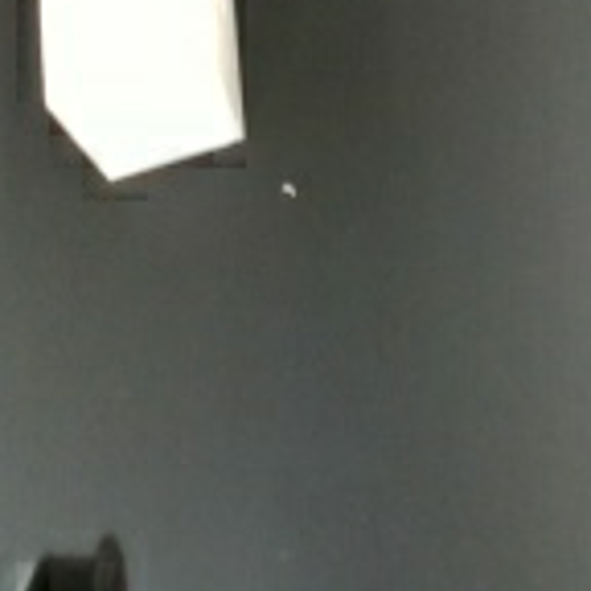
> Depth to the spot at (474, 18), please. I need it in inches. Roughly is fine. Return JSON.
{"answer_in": 6}
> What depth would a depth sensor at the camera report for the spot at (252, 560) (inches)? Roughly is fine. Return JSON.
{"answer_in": 6}
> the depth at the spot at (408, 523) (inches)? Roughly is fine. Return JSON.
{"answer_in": 5}
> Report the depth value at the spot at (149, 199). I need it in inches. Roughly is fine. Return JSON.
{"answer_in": 6}
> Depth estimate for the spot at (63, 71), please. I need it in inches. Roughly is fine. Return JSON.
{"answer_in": 5}
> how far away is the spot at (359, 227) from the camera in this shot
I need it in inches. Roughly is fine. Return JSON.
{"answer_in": 6}
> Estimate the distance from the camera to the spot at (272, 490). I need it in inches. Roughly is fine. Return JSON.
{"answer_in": 6}
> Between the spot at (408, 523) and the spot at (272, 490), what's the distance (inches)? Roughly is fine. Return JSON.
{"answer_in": 1}
